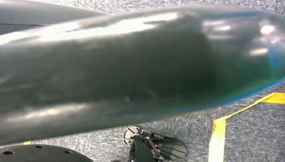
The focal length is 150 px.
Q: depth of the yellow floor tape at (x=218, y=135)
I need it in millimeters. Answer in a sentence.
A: In this image, the depth of the yellow floor tape at (x=218, y=135) is roughly 221 mm.
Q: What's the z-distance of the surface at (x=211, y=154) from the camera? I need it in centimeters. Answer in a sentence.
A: The surface at (x=211, y=154) lies at roughly 22.1 cm from the camera.
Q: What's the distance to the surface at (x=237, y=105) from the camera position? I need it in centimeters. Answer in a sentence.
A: The surface at (x=237, y=105) is at a depth of 22.0 cm.
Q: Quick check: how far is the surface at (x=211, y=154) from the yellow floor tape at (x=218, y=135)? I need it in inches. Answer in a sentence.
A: The surface at (x=211, y=154) and the yellow floor tape at (x=218, y=135) are 1.2 in apart.
